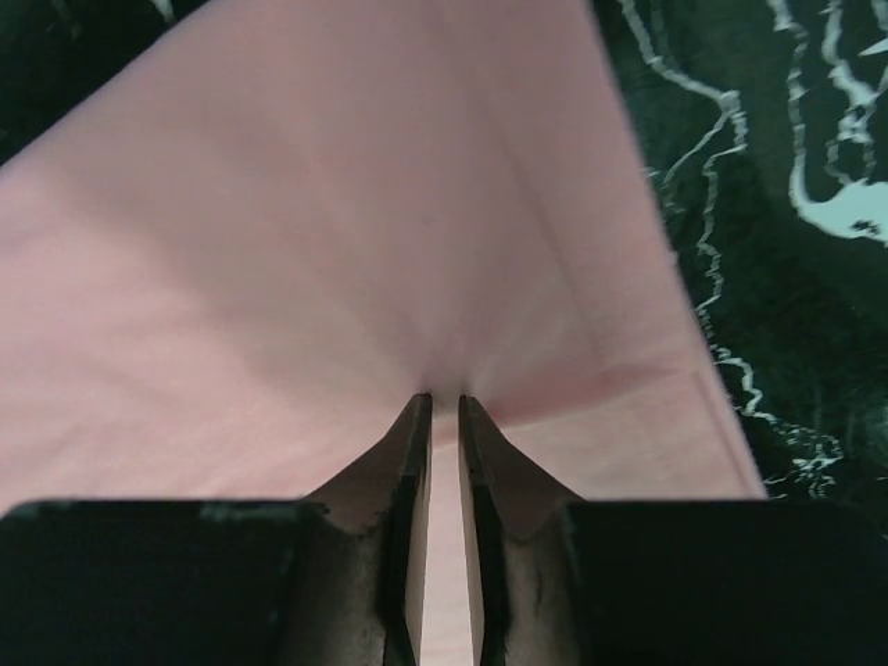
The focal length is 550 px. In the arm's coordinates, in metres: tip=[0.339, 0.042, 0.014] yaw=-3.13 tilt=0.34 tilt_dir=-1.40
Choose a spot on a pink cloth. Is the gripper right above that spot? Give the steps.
Pink cloth: at (328, 211)
Going straight down, the gripper lands at: (444, 399)
Offset right in the image ≈ -0.026 m
Offset up in the image ≈ 0.054 m
Image right, in the arm's axes = (cos(yaw), sin(yaw)) = (cos(-3.13), sin(-3.13)) = (-1.000, -0.012)
Image up, in the arm's axes = (-sin(yaw), cos(yaw)) = (0.012, -1.000)
Move = offset right * image right + offset up * image up = -0.026 * (-1.000, -0.012) + 0.054 * (0.012, -1.000) = (0.027, -0.054) m
Target = tip + move = (0.339, 0.042) + (0.027, -0.054) = (0.366, -0.012) m
Distance to move = sqrt(0.027^2 + (-0.054)^2) = 0.060 m
Lined up (within 0.02 m)? 0.060 >= 0.02, so no
